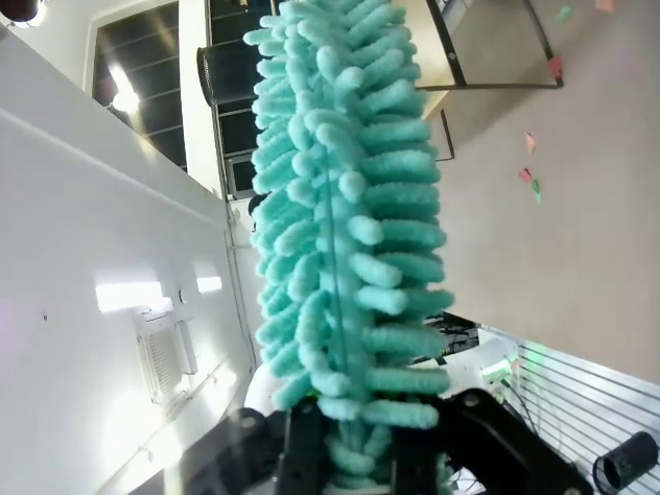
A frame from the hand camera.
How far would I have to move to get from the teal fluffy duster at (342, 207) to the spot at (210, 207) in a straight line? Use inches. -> 208.7 in
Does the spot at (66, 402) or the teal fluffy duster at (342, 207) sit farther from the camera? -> The spot at (66, 402)
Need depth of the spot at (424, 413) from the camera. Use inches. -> 4.0 in
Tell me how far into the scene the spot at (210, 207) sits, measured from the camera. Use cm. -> 510.6 cm
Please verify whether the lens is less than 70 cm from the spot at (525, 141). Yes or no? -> Yes
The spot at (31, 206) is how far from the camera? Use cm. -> 168.7 cm
